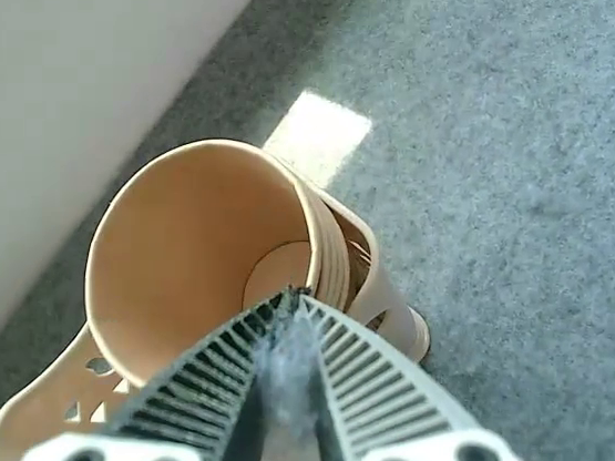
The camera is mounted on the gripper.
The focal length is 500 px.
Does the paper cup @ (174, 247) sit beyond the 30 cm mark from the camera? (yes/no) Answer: No.
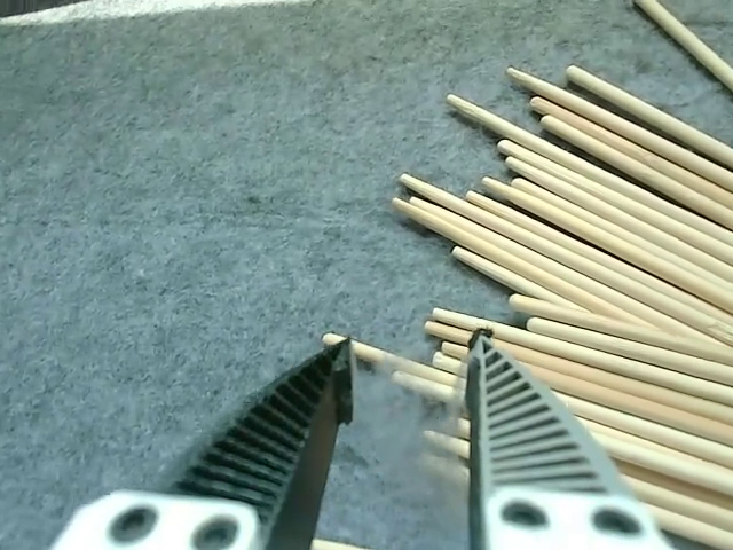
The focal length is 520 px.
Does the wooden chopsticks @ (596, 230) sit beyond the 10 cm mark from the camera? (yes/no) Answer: Yes.
